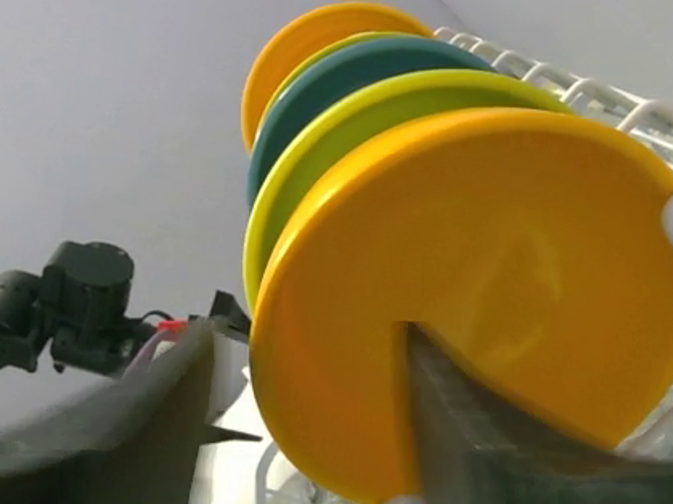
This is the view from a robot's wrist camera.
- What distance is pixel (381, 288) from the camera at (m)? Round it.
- Close to 0.17 m.
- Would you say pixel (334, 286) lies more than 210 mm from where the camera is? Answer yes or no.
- No
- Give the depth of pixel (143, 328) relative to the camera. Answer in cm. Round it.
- Pixel (143, 328) sits about 55 cm away.
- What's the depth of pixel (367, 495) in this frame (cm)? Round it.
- I'd estimate 16 cm.
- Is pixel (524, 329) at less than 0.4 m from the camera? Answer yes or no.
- Yes
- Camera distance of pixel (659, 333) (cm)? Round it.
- The depth is 16 cm.
